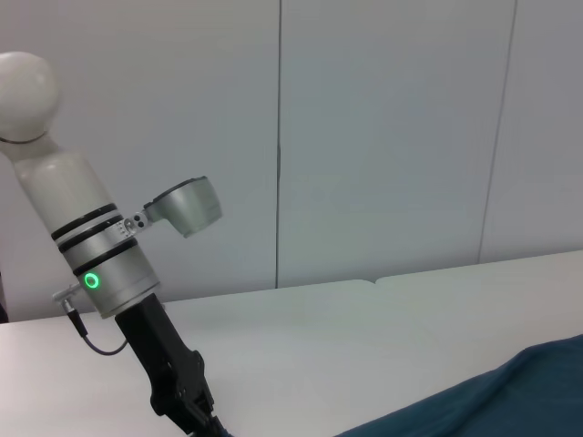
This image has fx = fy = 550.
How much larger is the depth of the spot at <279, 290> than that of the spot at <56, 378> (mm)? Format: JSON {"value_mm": 212}
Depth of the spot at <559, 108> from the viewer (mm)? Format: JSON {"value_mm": 870}
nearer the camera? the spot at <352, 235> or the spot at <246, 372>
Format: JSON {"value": "spot at <246, 372>"}
